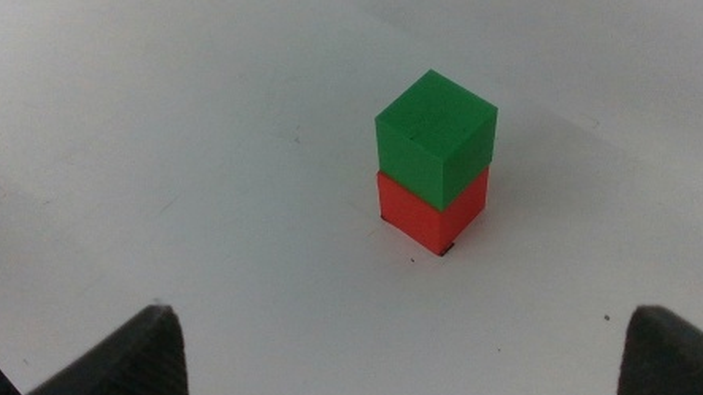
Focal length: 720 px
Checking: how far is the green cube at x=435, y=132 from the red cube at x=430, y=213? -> 6.1 cm
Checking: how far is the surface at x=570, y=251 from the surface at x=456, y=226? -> 7.5 cm
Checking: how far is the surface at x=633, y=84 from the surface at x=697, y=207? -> 11.1 cm
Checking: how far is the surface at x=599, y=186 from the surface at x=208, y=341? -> 27.6 cm
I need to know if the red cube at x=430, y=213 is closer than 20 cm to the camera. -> No
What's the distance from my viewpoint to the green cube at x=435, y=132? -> 39.0 cm
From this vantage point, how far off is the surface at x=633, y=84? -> 53.2 cm
